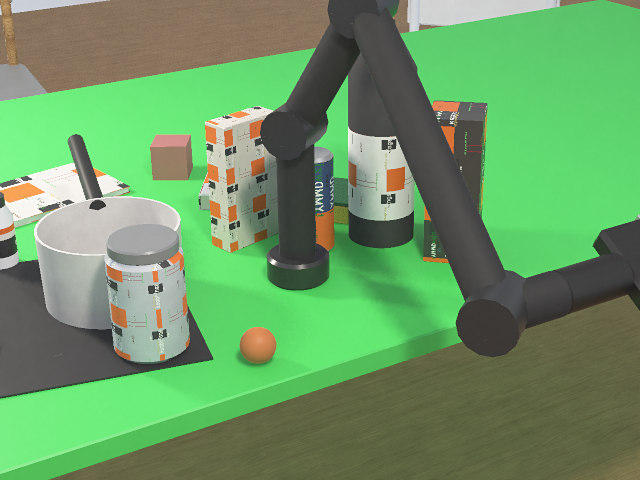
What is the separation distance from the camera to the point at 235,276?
1.389m

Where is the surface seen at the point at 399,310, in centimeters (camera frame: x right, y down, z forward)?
(9.4, 8.3, 130.2)

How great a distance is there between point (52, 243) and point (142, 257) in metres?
0.249

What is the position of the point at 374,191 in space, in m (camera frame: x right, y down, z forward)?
(0.070, -0.062, 1.425)

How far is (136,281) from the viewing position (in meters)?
1.146

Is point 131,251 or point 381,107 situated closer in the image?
point 131,251

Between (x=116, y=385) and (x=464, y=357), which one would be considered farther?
(x=464, y=357)

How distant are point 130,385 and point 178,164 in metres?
0.581

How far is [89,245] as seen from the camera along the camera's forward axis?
1389 millimetres

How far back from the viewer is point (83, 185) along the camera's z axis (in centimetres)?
140.6

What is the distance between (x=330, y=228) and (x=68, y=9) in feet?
15.191

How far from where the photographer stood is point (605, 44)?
236.4 centimetres

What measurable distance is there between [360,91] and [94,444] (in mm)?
560

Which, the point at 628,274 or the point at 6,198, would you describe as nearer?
the point at 628,274

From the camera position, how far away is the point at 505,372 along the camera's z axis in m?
2.452

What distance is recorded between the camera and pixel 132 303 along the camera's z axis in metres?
1.158

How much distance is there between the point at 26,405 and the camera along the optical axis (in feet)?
3.707
